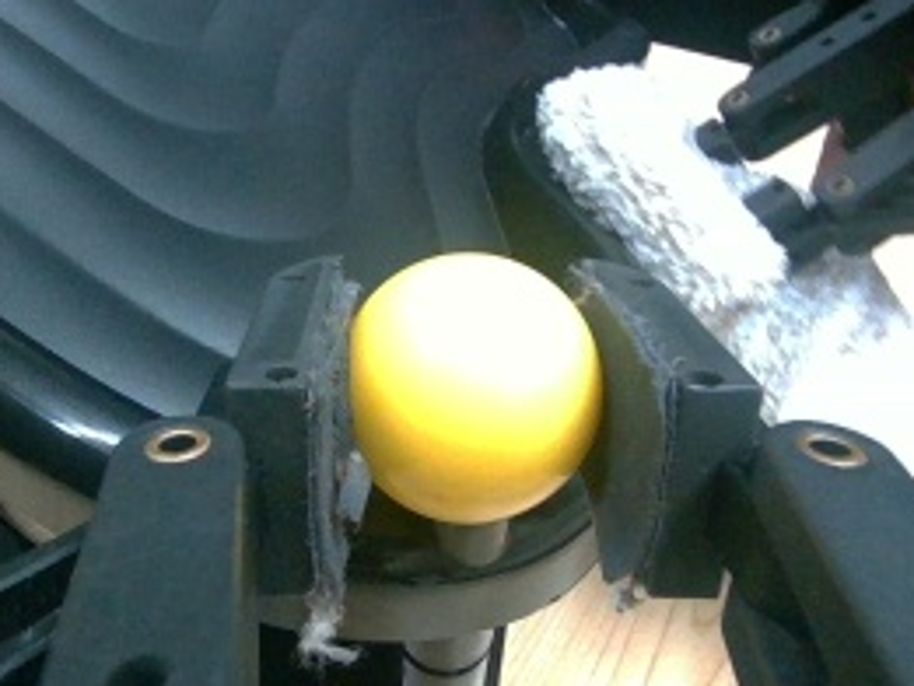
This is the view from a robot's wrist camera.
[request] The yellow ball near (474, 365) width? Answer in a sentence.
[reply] For the yellow ball near (474, 365), the width is 1.1 in.
